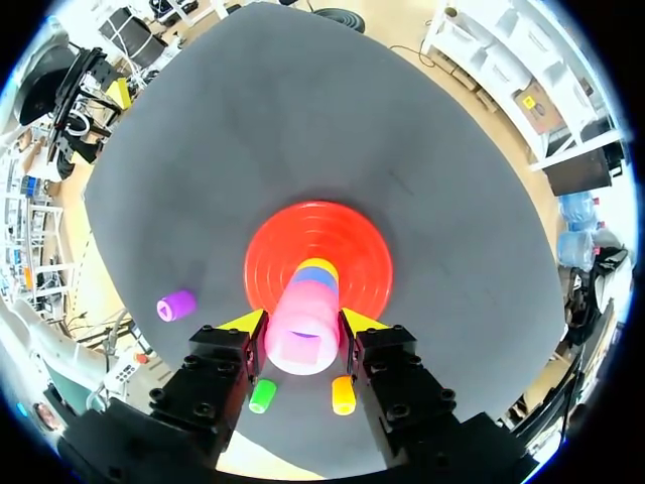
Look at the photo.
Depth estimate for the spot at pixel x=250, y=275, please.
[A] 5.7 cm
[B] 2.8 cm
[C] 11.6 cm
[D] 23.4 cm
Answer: [D] 23.4 cm
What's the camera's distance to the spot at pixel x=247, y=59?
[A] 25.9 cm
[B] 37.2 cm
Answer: [A] 25.9 cm
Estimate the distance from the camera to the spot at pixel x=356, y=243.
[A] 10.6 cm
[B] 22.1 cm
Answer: [B] 22.1 cm
